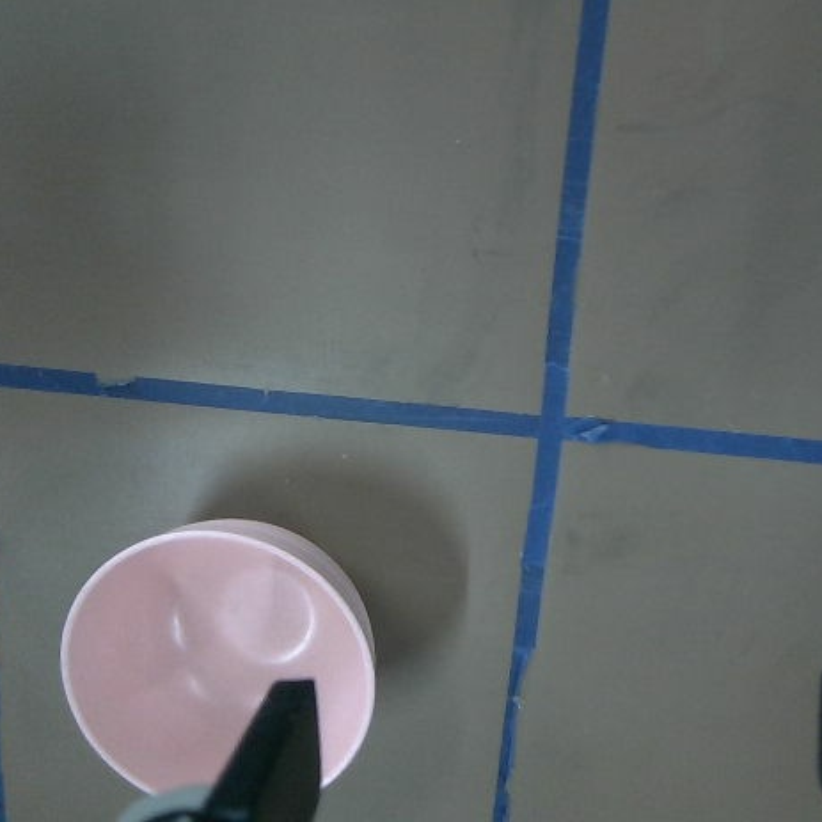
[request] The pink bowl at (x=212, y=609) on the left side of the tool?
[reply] Yes.
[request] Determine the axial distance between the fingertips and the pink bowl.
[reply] The pink bowl: 18.9cm.
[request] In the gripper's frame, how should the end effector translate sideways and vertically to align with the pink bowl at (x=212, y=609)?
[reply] The gripper should go 13.9cm left and 5.4cm down.
